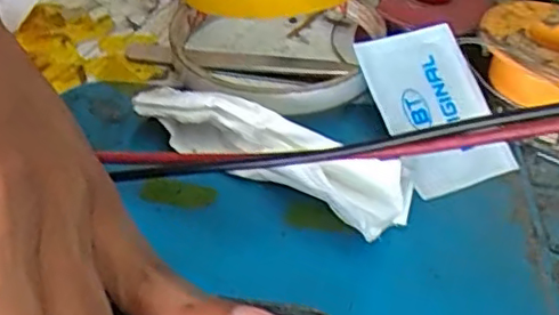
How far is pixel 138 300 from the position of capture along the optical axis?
158 mm

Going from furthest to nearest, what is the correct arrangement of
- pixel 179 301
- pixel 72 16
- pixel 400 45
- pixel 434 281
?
pixel 72 16
pixel 400 45
pixel 434 281
pixel 179 301

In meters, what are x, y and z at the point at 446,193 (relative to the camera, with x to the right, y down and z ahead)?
(0.055, 0.012, 0.224)

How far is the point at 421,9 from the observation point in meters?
0.260

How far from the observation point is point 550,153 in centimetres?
23.9

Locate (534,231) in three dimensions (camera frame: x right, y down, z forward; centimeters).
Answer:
(8.1, 2.3, 21.5)

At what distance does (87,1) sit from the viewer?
29.8cm

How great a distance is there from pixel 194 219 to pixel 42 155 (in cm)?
6.2

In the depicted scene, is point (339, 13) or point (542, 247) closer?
point (542, 247)

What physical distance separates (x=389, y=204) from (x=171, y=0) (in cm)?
14.7

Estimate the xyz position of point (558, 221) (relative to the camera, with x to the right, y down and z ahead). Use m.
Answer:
(0.090, 0.021, 0.219)

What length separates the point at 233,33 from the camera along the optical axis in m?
0.290

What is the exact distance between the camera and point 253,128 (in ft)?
0.706

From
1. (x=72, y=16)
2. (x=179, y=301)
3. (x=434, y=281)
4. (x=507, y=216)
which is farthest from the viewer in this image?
(x=72, y=16)

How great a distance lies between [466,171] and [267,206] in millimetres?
69

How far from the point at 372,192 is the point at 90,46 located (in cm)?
13.4

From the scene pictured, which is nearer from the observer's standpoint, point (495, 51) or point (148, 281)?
point (148, 281)

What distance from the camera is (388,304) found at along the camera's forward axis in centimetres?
19.3

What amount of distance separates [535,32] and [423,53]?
0.046 meters

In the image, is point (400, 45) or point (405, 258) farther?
point (400, 45)

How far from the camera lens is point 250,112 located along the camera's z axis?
216mm

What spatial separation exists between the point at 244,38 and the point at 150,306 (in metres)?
0.158

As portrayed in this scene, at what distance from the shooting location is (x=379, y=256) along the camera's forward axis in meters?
0.206
